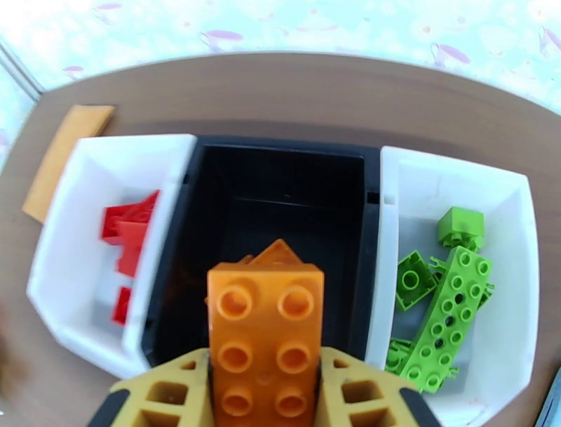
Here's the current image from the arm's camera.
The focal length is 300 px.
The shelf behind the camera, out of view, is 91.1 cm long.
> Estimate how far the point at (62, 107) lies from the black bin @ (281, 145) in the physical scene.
43.1 cm
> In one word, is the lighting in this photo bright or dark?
Bright
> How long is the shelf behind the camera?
The shelf is 91.1 cm long.
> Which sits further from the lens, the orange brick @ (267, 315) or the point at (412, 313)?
the point at (412, 313)
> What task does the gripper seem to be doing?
It seems to be sorting toy bricks into bins by colour.
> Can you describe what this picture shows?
A yellow gripper holds a toy brick above a row of white and black bins with more bricks inside, on a brown table.
